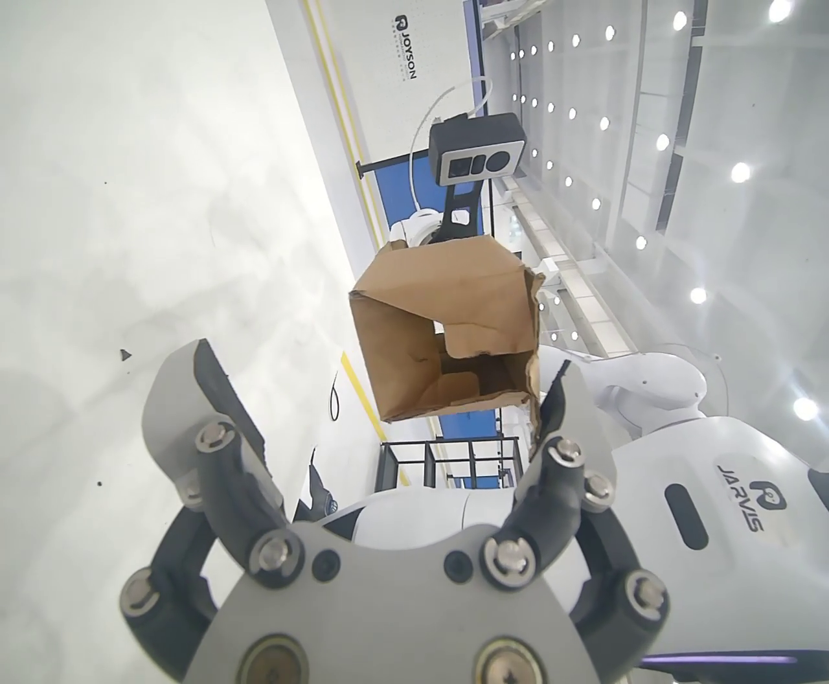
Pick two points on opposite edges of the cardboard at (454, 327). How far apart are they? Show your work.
Physical size ~ 8.8 cm
Opposite edges: (356, 331), (538, 324)
Size in the image = sqrt((538 - 356)**2 + (331 - 324)**2) = 182 px
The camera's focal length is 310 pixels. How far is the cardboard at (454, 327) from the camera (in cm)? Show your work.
Depth = focal length * physical size / size in the image = 310 * 8.8 / 182 = 15.0 cm
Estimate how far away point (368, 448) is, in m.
2.29
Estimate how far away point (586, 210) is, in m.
5.62
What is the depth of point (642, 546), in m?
0.31
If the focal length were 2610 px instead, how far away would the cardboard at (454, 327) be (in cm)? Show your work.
Depth = focal length * physical size / size in the image = 2610 * 8.8 / 182 = 126.2 cm
